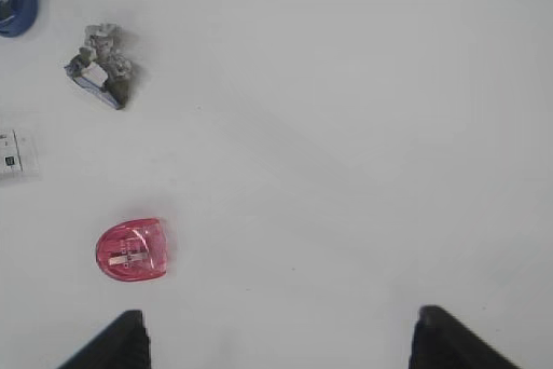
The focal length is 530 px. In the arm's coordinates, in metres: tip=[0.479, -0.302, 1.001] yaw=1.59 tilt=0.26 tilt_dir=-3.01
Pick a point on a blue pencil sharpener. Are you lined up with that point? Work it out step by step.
Blue pencil sharpener: at (1, 1)
Where the gripper would land: (281, 194)
Error right in the picture ~ -0.160 m
Error up in the picture ~ 0.114 m
Picture right, in the arm's axes = (cos(yaw), sin(yaw)) = (cos(1.59), sin(1.59)) = (-0.019, 1.000)
Picture up, in the arm's axes = (-sin(yaw), cos(yaw)) = (-1.000, -0.019)
Move = error right * picture right + error up * picture up = -0.160 * (-0.019, 1.000) + 0.114 * (-1.000, -0.019) = (-0.111, -0.162) m
New position = tip + move = (0.479, -0.302) + (-0.111, -0.162) = (0.368, -0.464) m
Length of the move = sqrt((-0.111)**2 + (-0.162)**2) = 0.196 m
Lined up (within 0.02 m)? 0.196 >= 0.02, so no
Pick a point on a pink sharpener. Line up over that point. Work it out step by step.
Pink sharpener: at (130, 249)
Where the gripper would land: (281, 194)
Error right in the picture ~ -0.091 m
Error up in the picture ~ -0.031 m
Picture right, in the arm's axes = (cos(yaw), sin(yaw)) = (cos(1.59), sin(1.59)) = (-0.019, 1.000)
Picture up, in the arm's axes = (-sin(yaw), cos(yaw)) = (-1.000, -0.019)
Move = error right * picture right + error up * picture up = -0.091 * (-0.019, 1.000) + (-0.031) * (-1.000, -0.019) = (0.033, -0.090) m
New position = tip + move = (0.479, -0.302) + (0.033, -0.090) = (0.512, -0.392) m
Length of the move = sqrt(0.033**2 + (-0.090)**2) = 0.096 m
Lined up to begin with (within 0.02 m)? 0.096 >= 0.02, so no
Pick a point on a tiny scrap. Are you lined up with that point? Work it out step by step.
Tiny scrap: at (99, 70)
Where the gripper would land: (281, 194)
Error right in the picture ~ -0.104 m
Error up in the picture ~ 0.074 m
Picture right, in the arm's axes = (cos(yaw), sin(yaw)) = (cos(1.59), sin(1.59)) = (-0.019, 1.000)
Picture up, in the arm's axes = (-sin(yaw), cos(yaw)) = (-1.000, -0.019)
Move = error right * picture right + error up * picture up = -0.104 * (-0.019, 1.000) + 0.074 * (-1.000, -0.019) = (-0.072, -0.105) m
New position = tip + move = (0.479, -0.302) + (-0.072, -0.105) = (0.407, -0.407) m
Length of the move = sqrt((-0.072)**2 + (-0.105)**2) = 0.127 m
Lined up (within 0.02 m)? 0.127 >= 0.02, so no
